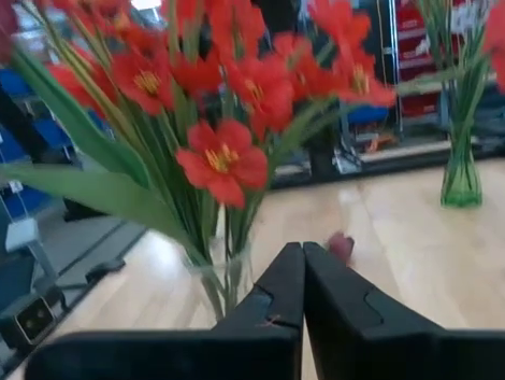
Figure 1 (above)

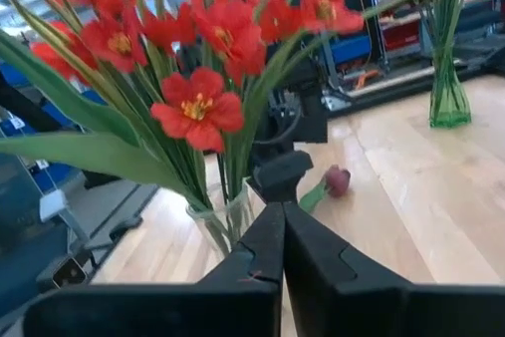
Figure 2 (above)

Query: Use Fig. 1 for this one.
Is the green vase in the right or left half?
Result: right
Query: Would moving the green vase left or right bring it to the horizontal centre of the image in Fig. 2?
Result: left
